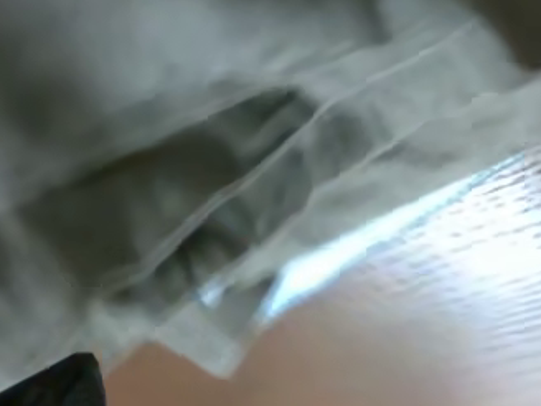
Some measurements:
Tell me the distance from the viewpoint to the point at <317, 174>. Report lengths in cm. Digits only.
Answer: 14
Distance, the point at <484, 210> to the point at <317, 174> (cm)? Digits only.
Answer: 6
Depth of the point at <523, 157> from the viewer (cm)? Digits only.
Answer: 14
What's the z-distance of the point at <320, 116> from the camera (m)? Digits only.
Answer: 0.14
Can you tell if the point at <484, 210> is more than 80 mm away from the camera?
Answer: Yes
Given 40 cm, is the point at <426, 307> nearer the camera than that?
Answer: Yes
